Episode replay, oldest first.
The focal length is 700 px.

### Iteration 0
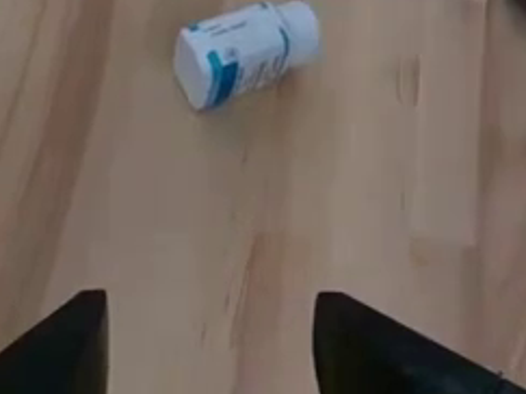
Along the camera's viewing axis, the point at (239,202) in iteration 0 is 43 centimetres out.

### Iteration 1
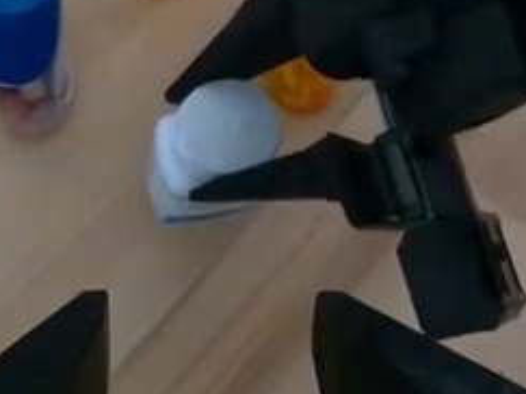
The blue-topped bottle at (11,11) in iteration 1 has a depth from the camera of 27 centimetres.
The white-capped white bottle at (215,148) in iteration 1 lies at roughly 26 centimetres from the camera.
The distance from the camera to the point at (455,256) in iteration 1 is 20 centimetres.
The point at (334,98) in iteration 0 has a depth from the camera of 47 centimetres.
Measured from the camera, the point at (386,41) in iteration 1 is 17 centimetres away.
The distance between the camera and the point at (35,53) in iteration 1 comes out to 28 centimetres.
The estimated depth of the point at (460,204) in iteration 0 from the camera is 46 centimetres.
